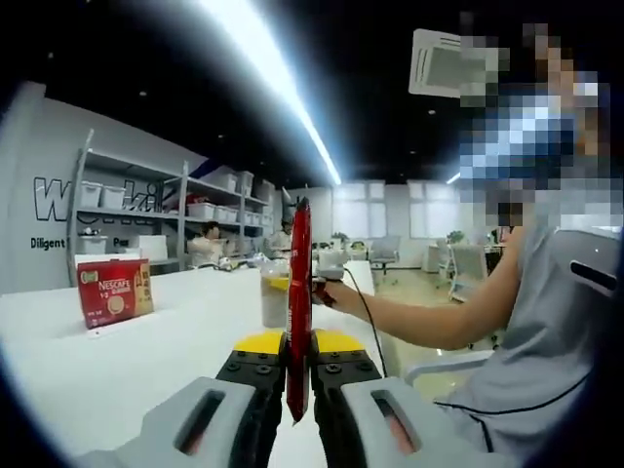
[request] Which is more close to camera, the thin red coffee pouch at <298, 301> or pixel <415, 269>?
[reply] The thin red coffee pouch at <298, 301> sits closer.
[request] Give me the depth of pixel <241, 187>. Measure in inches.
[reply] That's 150.0 inches.
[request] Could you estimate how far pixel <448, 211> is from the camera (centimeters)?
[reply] 433.4 centimeters.
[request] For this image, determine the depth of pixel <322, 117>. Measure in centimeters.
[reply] About 257.3 centimeters from the camera.
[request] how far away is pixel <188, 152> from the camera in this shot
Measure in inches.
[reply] I'd estimate 120.0 inches.
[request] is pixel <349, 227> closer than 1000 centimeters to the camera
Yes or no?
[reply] yes
